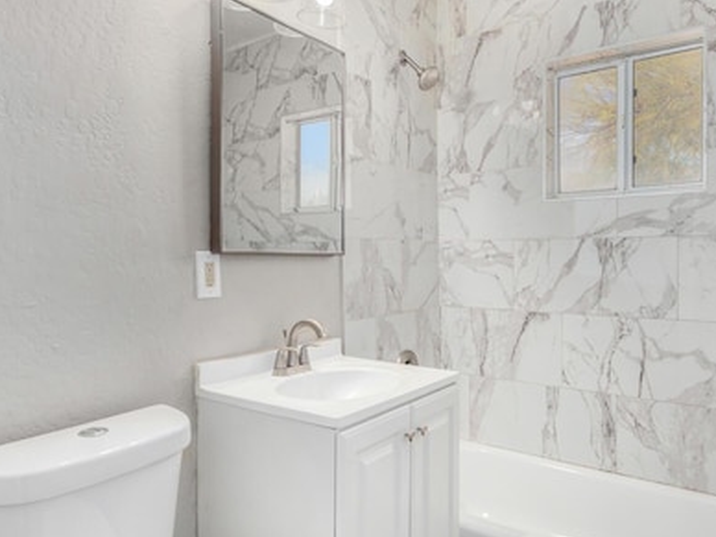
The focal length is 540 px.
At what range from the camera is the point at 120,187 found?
1.33m

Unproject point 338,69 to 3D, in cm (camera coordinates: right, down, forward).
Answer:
(-8, -76, 201)

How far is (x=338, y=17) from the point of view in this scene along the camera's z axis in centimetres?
191

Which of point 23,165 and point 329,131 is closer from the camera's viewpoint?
point 23,165

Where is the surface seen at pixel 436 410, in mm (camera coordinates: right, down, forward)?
(224, 407, 1589)

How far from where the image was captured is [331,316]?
2.04 metres

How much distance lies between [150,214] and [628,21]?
80.0 inches

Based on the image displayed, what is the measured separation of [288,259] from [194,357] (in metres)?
0.48

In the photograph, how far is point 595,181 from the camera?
2419mm

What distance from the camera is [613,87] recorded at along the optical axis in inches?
92.8

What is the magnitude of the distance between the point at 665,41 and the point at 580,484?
1.83 m

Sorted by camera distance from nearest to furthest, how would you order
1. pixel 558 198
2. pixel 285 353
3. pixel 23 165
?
pixel 23 165, pixel 285 353, pixel 558 198

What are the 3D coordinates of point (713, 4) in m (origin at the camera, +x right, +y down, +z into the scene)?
(1.33, -0.99, 2.02)

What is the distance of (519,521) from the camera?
2.39m

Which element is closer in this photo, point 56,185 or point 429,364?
point 56,185

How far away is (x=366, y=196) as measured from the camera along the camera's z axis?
2.23m

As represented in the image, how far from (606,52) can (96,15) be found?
1973 mm

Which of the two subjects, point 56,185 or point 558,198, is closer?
point 56,185

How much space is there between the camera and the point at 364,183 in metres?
2.22

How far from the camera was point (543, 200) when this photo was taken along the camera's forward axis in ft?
7.92

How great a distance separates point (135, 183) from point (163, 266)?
9.0 inches

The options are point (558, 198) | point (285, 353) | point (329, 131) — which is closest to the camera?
point (285, 353)

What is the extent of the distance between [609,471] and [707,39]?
1738 mm
